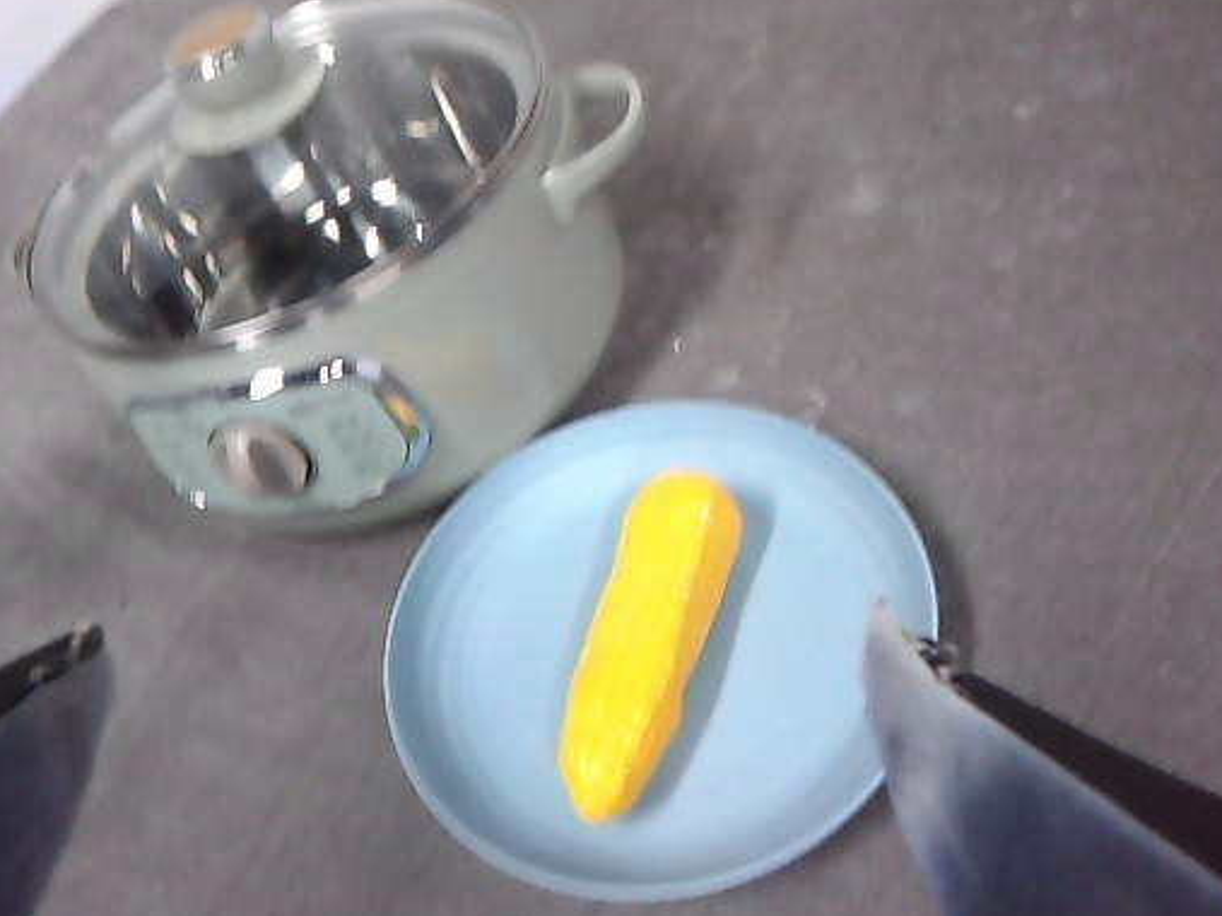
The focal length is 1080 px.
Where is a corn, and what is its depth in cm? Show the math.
Position in the image: (651, 642)
Opposite edges: (588, 821), (701, 472)
Size in the image = sqrt((701 - 588)^2 + (821 - 472)^2) = 367 px
Physical size ≈ 13.1 cm
Depth = focal length * physical size / size in the image = 1080 * 13.1 / 367 = 38.6 cm
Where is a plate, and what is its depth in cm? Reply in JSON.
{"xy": [791, 548], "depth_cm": 41.4}
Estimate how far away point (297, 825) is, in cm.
41.2
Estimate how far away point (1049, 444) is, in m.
0.409
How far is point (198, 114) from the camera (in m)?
0.444
